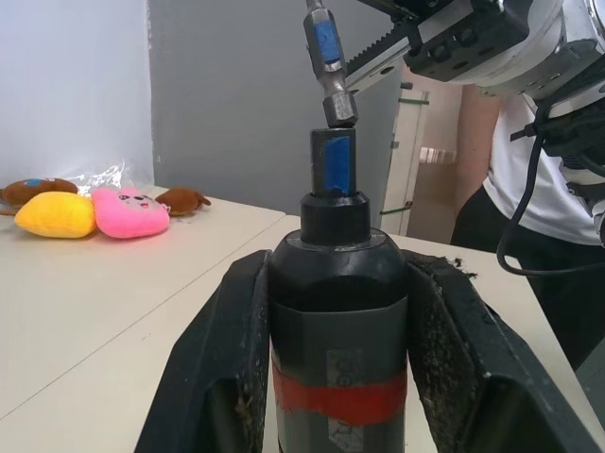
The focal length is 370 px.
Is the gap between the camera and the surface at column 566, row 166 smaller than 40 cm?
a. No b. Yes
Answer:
b.
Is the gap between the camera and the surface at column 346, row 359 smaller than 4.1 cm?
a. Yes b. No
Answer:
b.
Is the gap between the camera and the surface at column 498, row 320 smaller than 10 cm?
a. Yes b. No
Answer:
a.
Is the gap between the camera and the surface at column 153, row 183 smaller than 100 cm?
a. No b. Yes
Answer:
b.
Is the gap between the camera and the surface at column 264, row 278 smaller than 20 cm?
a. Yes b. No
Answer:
a.
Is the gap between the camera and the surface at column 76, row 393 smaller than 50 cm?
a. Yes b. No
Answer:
a.
